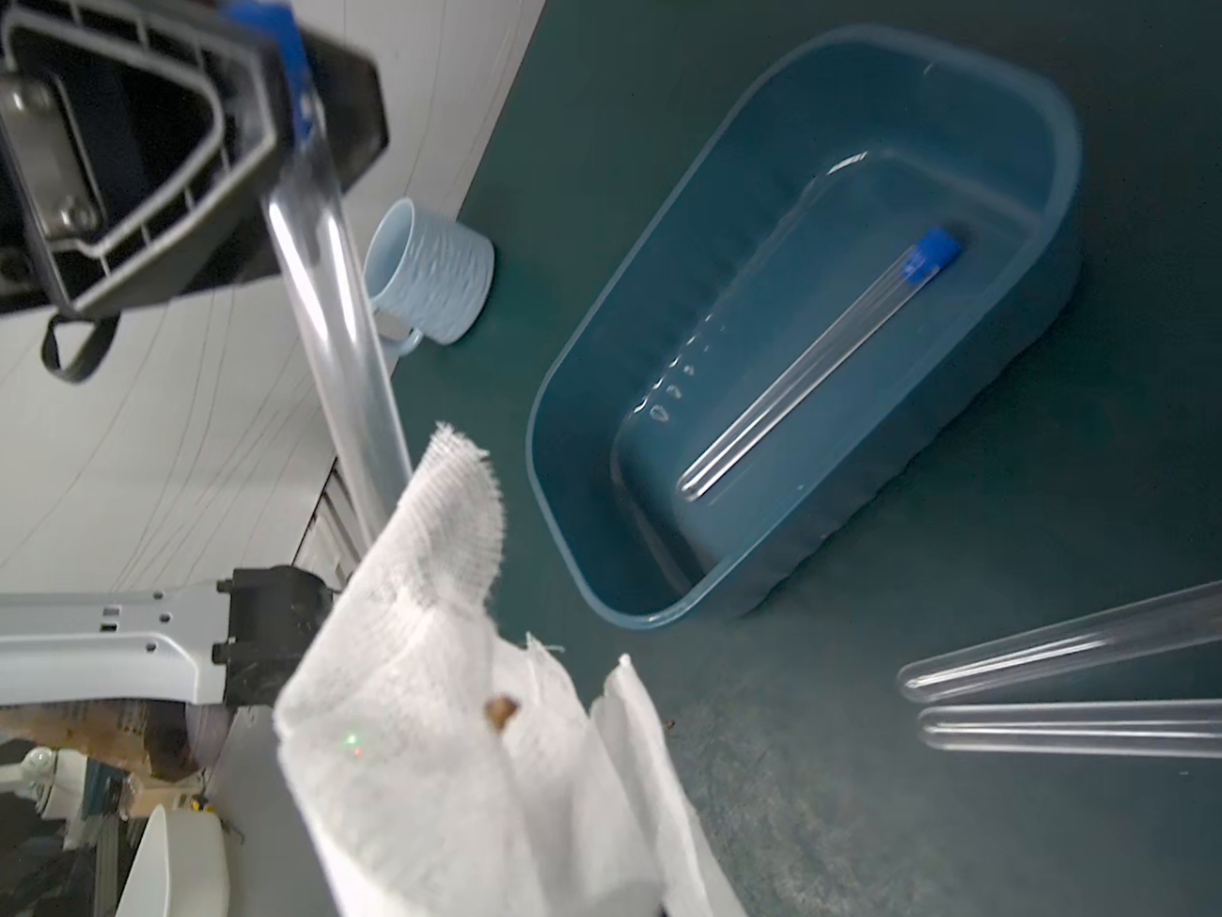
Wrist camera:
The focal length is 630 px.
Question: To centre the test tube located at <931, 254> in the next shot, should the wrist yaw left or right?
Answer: Right.

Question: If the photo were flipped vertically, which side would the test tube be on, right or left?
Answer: Right.

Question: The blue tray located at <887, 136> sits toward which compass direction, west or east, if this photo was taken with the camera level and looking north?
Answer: East.

